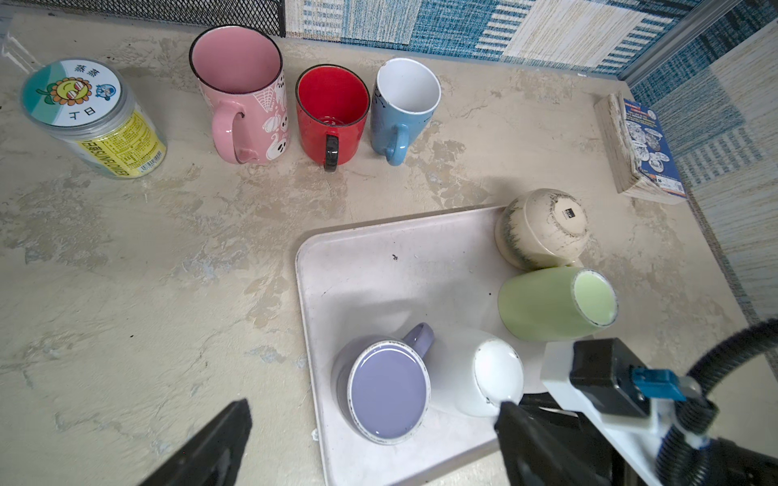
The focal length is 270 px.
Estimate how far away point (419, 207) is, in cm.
40.0
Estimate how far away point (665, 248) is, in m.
0.479
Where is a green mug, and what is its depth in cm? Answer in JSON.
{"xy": [557, 304], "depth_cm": 29.2}
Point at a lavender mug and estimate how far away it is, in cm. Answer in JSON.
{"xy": [379, 370], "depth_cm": 23.4}
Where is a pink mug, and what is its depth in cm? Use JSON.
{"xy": [236, 61], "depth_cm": 31.0}
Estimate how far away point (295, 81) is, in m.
0.426
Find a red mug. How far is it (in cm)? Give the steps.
Pixel: (333, 95)
Endpoints: (330, 64), (338, 164)
Apparent size = sqrt((338 - 330)**2 + (164 - 64)**2) = 100 px
True size ~ 12.4 cm
Distance from the camera = focal length * true size / apparent size = 270 * 12.4 / 100 = 33.5 cm
